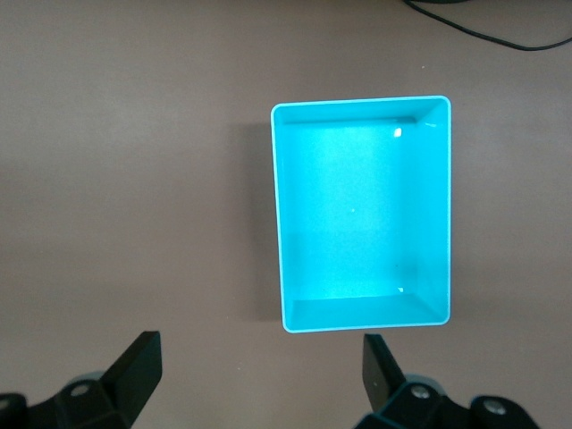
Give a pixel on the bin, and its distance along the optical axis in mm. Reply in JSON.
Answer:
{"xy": [281, 226], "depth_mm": 495}

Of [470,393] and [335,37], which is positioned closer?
[335,37]

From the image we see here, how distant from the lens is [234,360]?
60.7 centimetres

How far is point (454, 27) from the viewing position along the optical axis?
53.6 centimetres

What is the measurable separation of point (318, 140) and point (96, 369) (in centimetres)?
55.8

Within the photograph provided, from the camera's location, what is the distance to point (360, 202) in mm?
568

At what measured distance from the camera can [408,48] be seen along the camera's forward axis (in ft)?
1.774

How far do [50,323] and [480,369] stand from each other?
29.98 inches

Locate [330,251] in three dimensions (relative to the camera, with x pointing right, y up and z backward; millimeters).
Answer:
(70, -60, -578)

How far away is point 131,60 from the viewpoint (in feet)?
1.786

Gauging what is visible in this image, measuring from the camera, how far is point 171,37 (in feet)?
1.772

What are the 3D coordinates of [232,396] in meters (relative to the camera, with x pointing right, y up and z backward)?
(-0.099, -0.323, -0.616)

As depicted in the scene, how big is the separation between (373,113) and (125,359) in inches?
18.68

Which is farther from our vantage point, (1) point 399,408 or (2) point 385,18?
(2) point 385,18

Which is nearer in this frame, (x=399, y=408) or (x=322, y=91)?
(x=399, y=408)

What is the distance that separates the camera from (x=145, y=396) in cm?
13.5

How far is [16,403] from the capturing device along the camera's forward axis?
103mm

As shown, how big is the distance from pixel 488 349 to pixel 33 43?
91.2 centimetres
